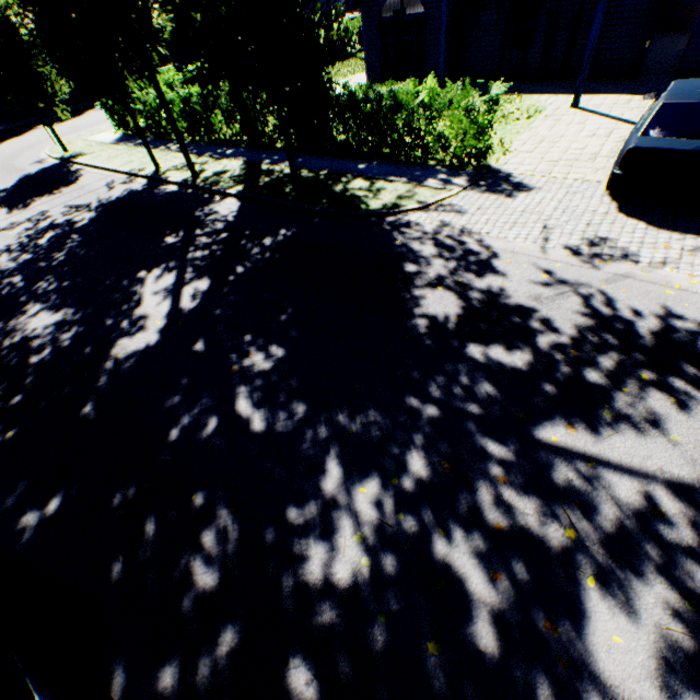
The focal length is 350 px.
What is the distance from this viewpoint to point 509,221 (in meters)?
7.18

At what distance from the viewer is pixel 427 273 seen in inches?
250

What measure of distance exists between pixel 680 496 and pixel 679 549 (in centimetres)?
53

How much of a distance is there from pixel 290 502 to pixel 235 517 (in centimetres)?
61

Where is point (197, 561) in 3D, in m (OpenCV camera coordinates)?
(-1.54, 2.14, 3.54)

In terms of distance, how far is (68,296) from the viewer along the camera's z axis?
7484 mm

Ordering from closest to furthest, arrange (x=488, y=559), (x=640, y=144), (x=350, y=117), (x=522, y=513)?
(x=488, y=559) < (x=522, y=513) < (x=640, y=144) < (x=350, y=117)

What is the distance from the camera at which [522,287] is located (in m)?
5.75

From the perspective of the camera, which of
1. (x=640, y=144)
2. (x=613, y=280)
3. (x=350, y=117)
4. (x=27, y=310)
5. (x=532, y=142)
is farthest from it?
(x=350, y=117)

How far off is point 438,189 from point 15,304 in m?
9.85

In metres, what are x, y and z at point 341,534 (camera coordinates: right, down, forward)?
(-0.08, 1.86, 3.54)

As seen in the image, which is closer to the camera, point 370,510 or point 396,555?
point 396,555

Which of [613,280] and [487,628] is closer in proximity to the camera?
[487,628]

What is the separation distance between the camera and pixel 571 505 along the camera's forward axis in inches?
135

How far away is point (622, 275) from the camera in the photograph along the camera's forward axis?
562 cm

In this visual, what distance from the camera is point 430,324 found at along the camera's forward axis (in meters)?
5.44

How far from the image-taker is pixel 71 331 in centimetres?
659

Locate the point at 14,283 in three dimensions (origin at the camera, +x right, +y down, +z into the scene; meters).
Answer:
(-7.89, -1.56, 8.23)

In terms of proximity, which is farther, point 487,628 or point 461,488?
point 461,488

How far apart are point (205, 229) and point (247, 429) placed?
651 cm

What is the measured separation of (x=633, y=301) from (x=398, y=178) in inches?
249

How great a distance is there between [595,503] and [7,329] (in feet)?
32.8

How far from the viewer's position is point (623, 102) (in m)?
11.4
